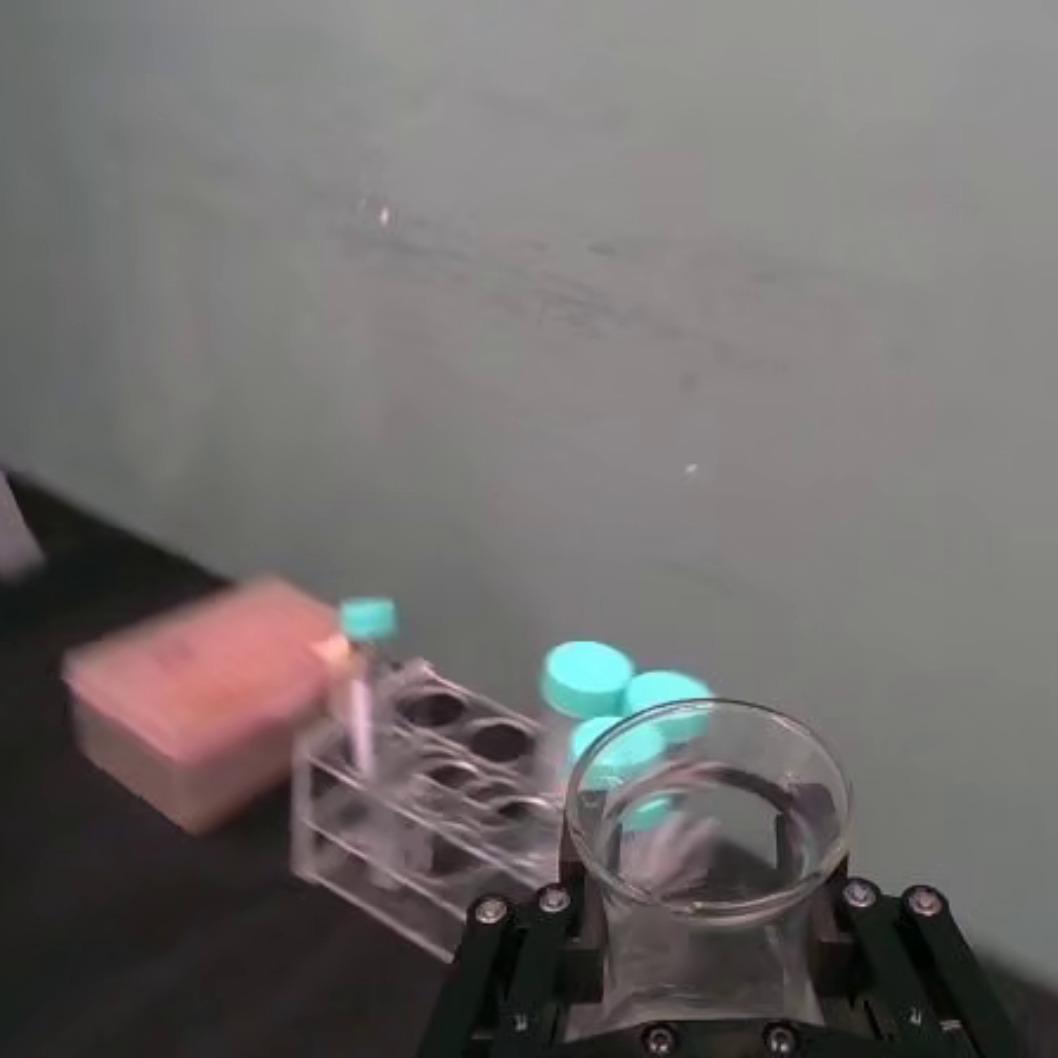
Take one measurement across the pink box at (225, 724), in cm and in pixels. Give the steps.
True span: about 9.6 cm
Edge pixels: (178, 609), (254, 795)
Span in pixels = sqrt((254 - 178)^2 + (795 - 609)^2) = 201 px
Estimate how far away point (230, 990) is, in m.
0.345
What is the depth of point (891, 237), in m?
0.622
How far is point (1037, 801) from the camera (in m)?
0.664
